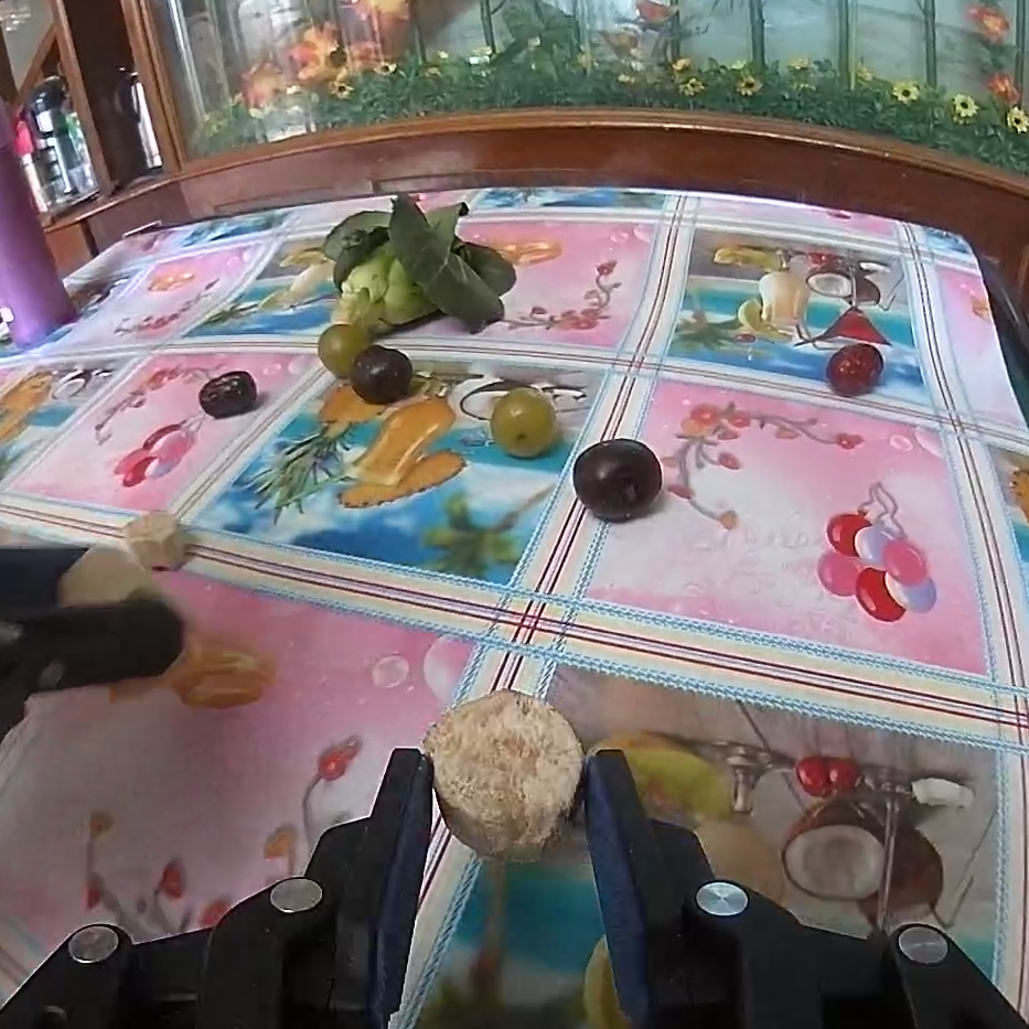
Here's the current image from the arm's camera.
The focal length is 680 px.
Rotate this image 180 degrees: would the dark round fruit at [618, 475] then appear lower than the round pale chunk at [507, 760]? yes
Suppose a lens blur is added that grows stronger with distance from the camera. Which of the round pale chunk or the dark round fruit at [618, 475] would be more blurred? the dark round fruit
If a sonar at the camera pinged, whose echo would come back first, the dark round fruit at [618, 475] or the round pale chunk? the round pale chunk
